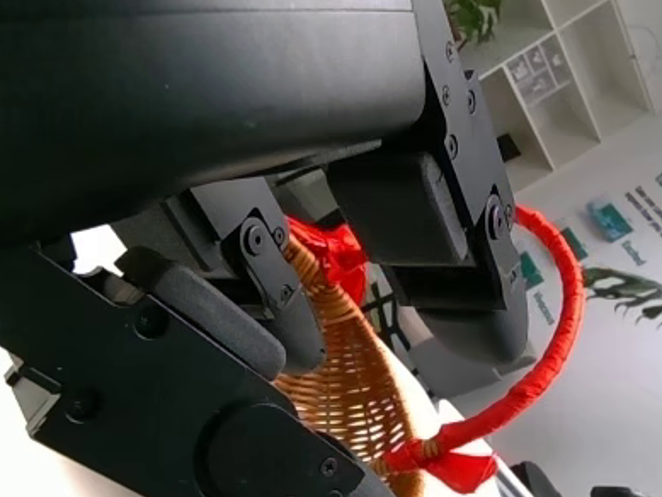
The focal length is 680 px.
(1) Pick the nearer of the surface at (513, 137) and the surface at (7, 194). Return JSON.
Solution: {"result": "surface at (7, 194)"}
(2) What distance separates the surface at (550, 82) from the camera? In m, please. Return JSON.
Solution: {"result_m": 4.23}
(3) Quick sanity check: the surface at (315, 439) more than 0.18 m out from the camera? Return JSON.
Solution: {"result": false}
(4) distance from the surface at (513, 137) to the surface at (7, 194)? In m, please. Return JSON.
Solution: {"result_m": 4.73}
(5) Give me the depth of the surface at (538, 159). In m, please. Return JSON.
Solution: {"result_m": 4.43}
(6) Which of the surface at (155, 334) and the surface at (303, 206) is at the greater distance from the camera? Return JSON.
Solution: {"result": "surface at (303, 206)"}
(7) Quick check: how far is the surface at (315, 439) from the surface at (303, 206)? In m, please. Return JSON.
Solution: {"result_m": 4.15}
